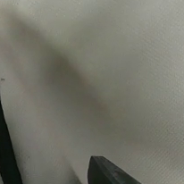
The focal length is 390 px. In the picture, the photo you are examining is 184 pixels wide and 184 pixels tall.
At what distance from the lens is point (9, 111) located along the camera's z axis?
0.146 meters

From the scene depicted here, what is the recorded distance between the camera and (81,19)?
0.177 metres

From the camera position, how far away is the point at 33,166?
14.3 cm

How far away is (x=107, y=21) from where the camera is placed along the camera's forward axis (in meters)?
0.181

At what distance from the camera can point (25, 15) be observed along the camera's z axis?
0.170 metres

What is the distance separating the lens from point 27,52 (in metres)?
0.172

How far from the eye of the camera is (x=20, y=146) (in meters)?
0.144

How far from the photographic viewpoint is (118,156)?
0.190m

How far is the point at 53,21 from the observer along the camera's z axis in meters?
0.174
